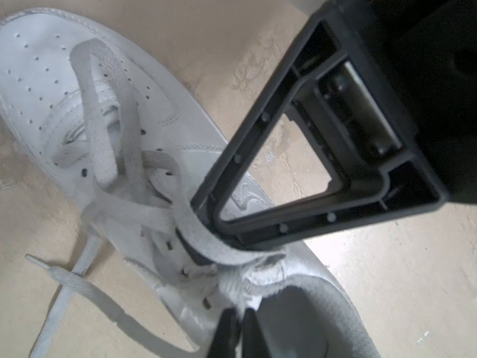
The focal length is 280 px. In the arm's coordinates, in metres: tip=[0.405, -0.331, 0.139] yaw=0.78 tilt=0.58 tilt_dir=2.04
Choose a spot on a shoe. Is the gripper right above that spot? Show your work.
Shoe: pixel (52, 64)
Where the gripper would land: (206, 251)
Gap right in the image ≈ -0.084 m
Gap up in the image ≈ 0.104 m
Image right, in the arm's axes = (cos(yaw), sin(yaw)) = (cos(0.78), sin(0.78)) = (0.711, 0.703)
Image up, in the arm's axes = (-sin(yaw), cos(yaw)) = (-0.703, 0.711)
Move = gap right × image right + gap up × image up = -0.084 × (0.711, 0.703) + 0.104 × (-0.703, 0.711) = (-0.133, 0.015) m
New position = tip + move = (0.405, -0.331) + (-0.133, 0.015) = (0.272, -0.316) m
Distance to move = √((-0.133)² + 0.015²) = 0.134 m
Lined up (within 0.02 m)? 0.134 ≥ 0.02, so no
